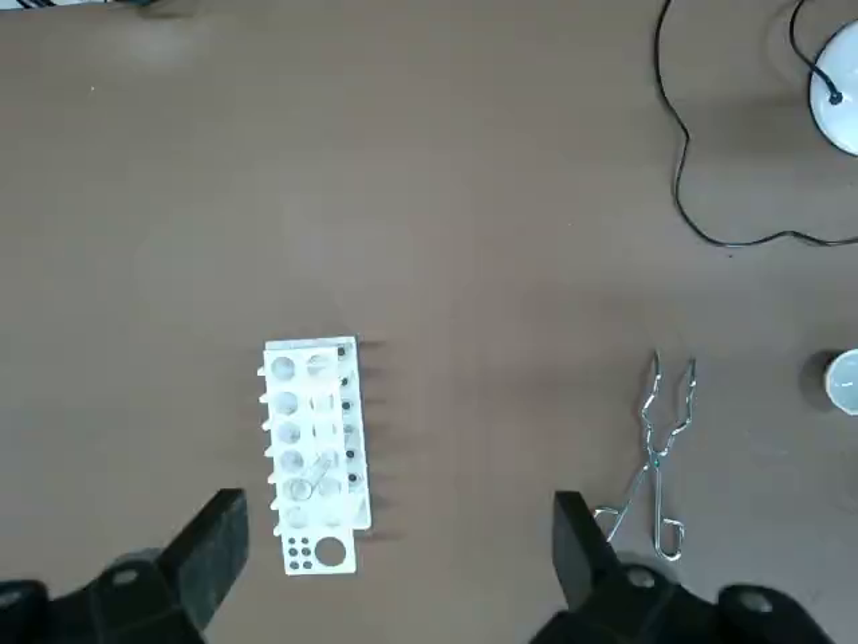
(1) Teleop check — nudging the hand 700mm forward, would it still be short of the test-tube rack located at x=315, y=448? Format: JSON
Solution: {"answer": false}
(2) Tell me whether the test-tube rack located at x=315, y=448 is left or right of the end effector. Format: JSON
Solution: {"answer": "left"}
